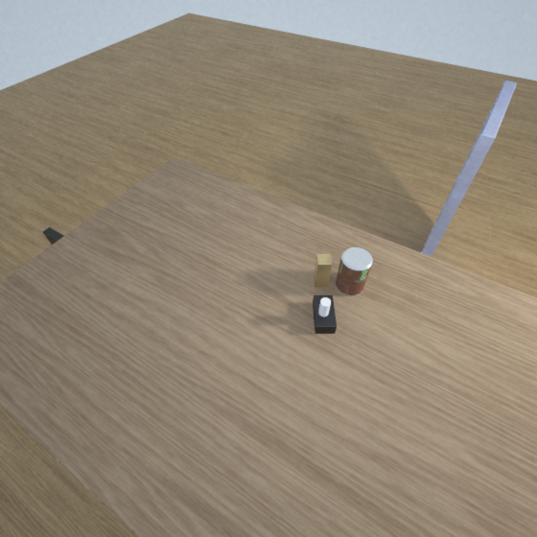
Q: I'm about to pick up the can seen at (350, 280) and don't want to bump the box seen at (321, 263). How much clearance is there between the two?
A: approximately 2.1 cm
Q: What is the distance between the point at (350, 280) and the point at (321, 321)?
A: approximately 12.6 cm
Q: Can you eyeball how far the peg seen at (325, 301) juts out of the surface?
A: approximately 4.5 cm
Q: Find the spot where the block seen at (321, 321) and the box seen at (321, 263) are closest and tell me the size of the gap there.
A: approximately 4.9 cm
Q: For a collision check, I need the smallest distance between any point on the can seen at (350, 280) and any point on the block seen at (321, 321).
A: approximately 4.2 cm
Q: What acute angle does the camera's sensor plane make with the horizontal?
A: approximately 39°
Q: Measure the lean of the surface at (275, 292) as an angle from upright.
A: approximately 90°
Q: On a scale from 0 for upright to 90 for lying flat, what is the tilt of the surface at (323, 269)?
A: approximately 1°
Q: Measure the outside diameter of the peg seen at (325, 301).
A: approximately 2.4 cm
